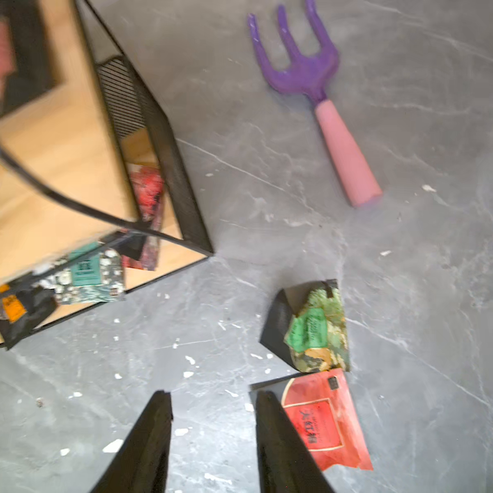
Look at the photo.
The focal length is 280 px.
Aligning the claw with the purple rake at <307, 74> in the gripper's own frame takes ninety-nine millimetres right and one hundred nine millimetres up.
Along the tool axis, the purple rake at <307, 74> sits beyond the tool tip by two hundred sixty-five millimetres.
